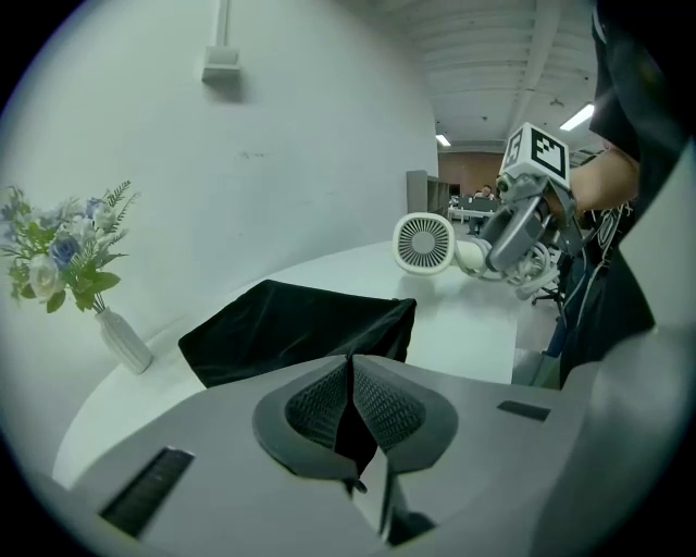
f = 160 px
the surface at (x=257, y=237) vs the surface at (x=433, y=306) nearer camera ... the surface at (x=433, y=306)
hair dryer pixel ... (x=423, y=243)
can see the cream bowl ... false
